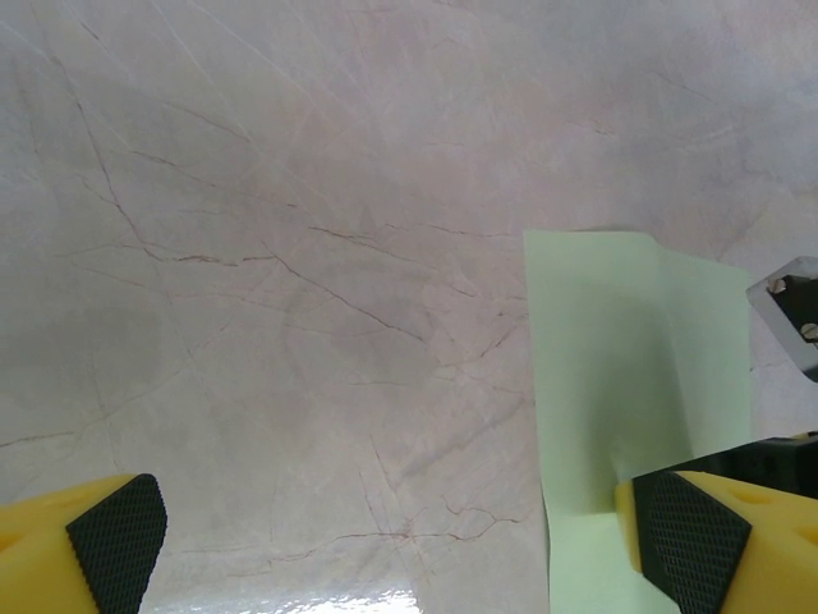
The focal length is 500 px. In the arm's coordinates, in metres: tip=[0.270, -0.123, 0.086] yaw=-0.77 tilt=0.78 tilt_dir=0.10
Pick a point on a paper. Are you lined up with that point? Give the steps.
Paper: at (640, 325)
Where the gripper would land, going straight down: (280, 447)
Offset right in the picture ~ 0.175 m
Offset up in the picture ~ 0.043 m
Picture right, in the arm's axes = (cos(yaw), sin(yaw)) = (cos(-0.77), sin(-0.77)) = (0.718, -0.696)
Picture up, in the arm's axes = (-sin(yaw), cos(yaw)) = (0.696, 0.718)
Move = offset right * picture right + offset up * picture up = 0.175 * (0.718, -0.696) + 0.043 * (0.696, 0.718) = (0.156, -0.091) m
Goal = tip + move = (0.270, -0.123) + (0.156, -0.091) = (0.426, -0.214) m
Length of the move = sqrt(0.156**2 + (-0.091)**2) = 0.181 m
Lined up (within 0.02 m)? 0.181 >= 0.02, so no
